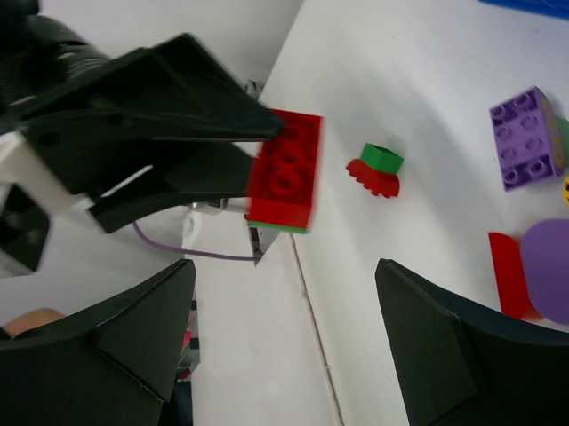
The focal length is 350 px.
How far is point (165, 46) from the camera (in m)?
0.187
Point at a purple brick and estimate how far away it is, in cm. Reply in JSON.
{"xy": [524, 122], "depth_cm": 22.7}
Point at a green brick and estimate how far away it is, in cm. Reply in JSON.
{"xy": [380, 159], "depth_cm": 35.7}
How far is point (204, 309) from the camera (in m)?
0.919
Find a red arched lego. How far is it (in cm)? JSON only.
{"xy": [516, 305], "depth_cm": 22.4}
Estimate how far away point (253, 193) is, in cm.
16.9
